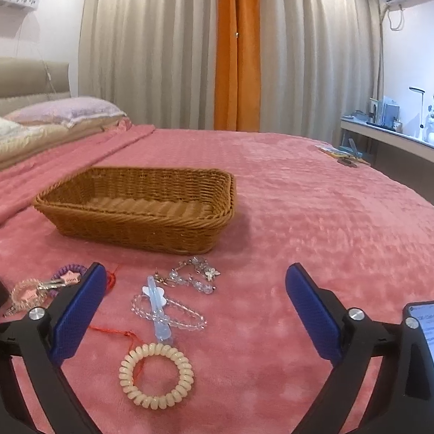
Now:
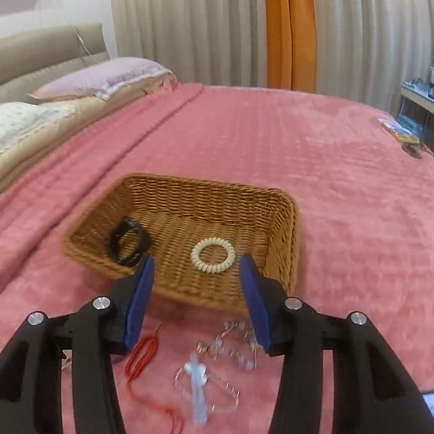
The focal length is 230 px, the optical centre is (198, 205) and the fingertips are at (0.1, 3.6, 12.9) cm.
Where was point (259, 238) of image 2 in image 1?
[204, 208]
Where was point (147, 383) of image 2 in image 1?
[105, 313]
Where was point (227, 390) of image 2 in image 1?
[189, 311]
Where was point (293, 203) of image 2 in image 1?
[230, 175]
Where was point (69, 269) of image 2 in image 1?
[32, 236]
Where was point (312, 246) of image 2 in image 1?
[253, 213]
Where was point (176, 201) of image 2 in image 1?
[131, 186]
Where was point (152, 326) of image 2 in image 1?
[110, 269]
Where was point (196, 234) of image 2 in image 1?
[148, 207]
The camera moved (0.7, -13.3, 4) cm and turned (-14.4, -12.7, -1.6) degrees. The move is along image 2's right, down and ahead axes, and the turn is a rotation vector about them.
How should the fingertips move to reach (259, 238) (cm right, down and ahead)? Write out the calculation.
Match in image 1: (204, 208)
Lens distortion: small
Without the rotation = (204, 208) rotated by (14.4, 12.7, 1.6) degrees = (258, 149)
Shift in y = 149 - 238 = -89 px
Pixels from centre = 149 - 205 = -56 px
Depth = (focal length · move down - pixels from centre · move ahead) / shift = (230 · (-13.3) - (-56) · 4) / (-89) = (-3059 - (-224)) / (-89) = -2835 / (-89) = 31.9 cm
Right of the camera ≈ 8.7 cm
Down from the camera ≈ 4.8 cm
Offset = (right, down, depth) - fingertips = (8.7, 4.8, 31.9) - (0.1, 3.6, 12.9) = (8.6, 1.2, 19.0) cm
Would the fingertips close on that exact spot? no
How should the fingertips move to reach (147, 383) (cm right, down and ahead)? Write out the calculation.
Match in image 1: (105, 313)
Lens distortion: too large to triangulate
Depth ≈ 17.7 cm
Right of the camera ≈ -5.2 cm
Down from the camera ≈ 18.1 cm
Offset = (right, down, depth) - fingertips = (-5.2, 18.1, 17.7) - (0.1, 3.6, 12.9) = (-5.3, 14.5, 4.8) cm
Would the fingertips close on that exact spot? no
